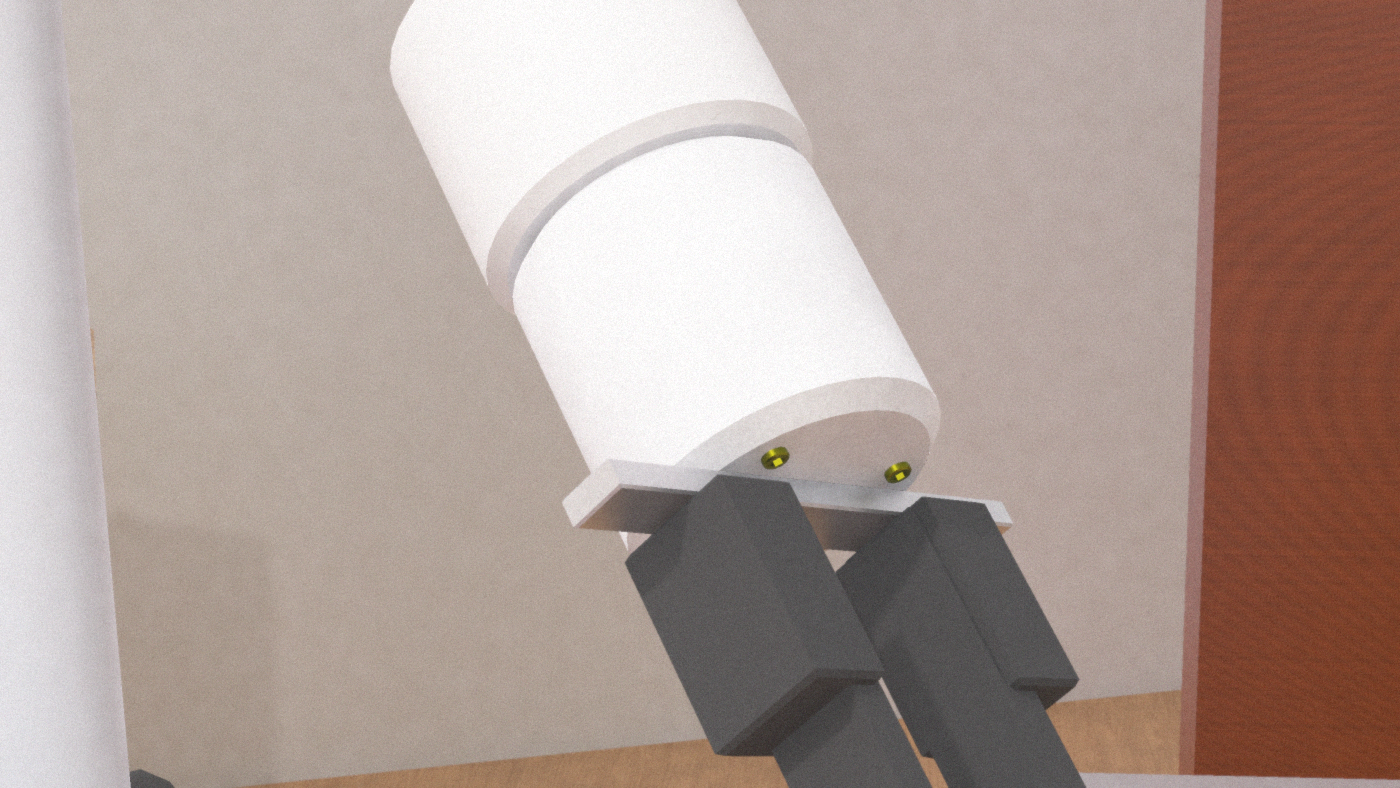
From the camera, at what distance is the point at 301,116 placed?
328.7 cm

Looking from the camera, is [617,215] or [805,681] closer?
[805,681]

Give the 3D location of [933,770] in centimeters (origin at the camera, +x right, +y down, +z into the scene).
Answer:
(25.0, 40.4, 346.7)

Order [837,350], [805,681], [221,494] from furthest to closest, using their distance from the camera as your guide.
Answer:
1. [221,494]
2. [837,350]
3. [805,681]

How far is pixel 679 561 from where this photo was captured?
54.1 cm

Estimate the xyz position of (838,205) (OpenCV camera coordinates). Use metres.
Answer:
(0.150, -0.204, 3.498)

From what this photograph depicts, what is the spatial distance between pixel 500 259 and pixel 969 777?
126mm

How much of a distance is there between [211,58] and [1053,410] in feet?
3.381

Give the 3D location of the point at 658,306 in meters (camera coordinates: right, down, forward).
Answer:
(-0.007, -0.015, 0.560)

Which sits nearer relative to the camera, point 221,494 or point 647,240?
point 647,240

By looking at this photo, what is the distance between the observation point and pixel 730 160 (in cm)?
57.4

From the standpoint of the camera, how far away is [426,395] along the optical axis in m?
3.389

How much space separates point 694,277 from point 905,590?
0.069 m

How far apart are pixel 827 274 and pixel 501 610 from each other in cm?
291.7

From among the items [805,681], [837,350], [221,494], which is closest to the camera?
[805,681]

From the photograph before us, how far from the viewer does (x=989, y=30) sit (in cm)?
351.4

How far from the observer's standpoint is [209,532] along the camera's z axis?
3342 millimetres

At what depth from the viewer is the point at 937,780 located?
3435mm

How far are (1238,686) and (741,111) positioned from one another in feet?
7.368

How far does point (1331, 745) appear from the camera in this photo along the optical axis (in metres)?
2.767

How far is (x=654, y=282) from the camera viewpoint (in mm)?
562

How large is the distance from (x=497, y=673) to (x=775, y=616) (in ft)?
9.750

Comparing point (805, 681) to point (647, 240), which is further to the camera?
point (647, 240)
